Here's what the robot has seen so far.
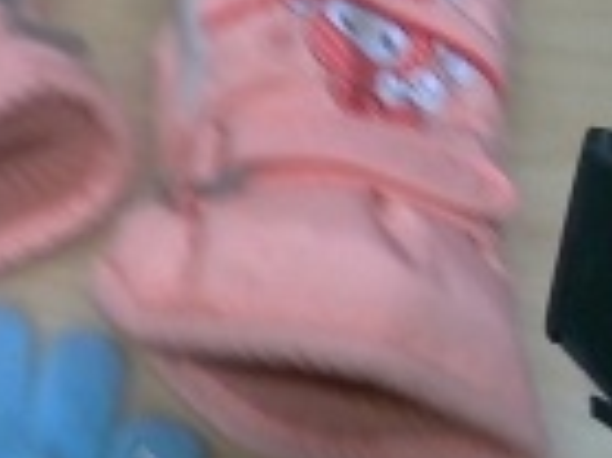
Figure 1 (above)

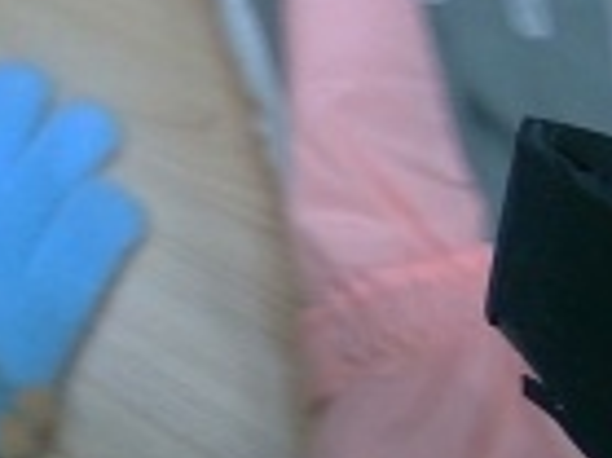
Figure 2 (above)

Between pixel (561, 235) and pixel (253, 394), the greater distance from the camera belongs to pixel (253, 394).
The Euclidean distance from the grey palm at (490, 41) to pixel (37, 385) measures 14.4 centimetres.
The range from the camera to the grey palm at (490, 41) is 26.2 centimetres.
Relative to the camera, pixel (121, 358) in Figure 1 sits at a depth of 23.4 centimetres.
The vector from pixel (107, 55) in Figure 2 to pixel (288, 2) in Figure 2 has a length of 7.0 centimetres.
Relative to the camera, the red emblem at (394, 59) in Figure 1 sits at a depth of 25.7 centimetres.
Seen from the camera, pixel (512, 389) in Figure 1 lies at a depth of 20.6 centimetres.
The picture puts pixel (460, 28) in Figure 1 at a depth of 27.0 centimetres.
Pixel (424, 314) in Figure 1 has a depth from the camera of 19.8 centimetres.
